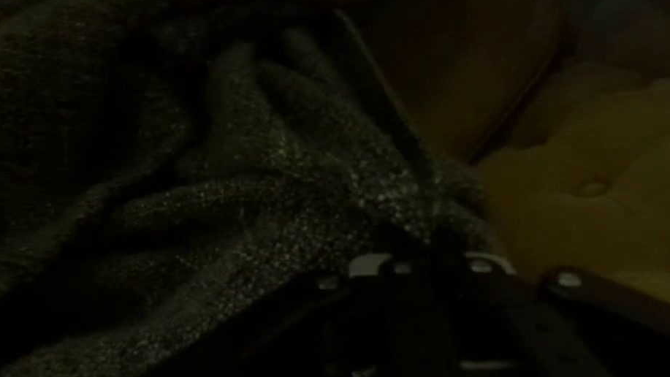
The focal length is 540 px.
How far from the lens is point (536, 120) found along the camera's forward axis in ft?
1.76

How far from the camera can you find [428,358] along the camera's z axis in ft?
0.30

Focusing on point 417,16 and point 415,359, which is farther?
point 417,16

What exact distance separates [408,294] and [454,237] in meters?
0.04

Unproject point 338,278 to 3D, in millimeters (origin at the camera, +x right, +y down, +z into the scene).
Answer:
(1, 21, 124)

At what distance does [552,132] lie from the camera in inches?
20.30

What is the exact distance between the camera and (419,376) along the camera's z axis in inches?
3.33

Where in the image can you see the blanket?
(189, 200)

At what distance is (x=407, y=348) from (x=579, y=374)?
0.088 feet

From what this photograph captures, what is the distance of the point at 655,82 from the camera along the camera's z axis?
1.653ft

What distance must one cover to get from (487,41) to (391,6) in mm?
111

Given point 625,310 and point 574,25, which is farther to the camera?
point 574,25

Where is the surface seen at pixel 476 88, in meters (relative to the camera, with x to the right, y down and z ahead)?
(0.140, -0.101, 0.540)

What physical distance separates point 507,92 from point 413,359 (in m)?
0.51

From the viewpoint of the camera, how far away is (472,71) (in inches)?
21.40

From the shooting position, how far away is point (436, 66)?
1.735 feet

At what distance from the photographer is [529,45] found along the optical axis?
1.900 ft

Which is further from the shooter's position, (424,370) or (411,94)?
(411,94)
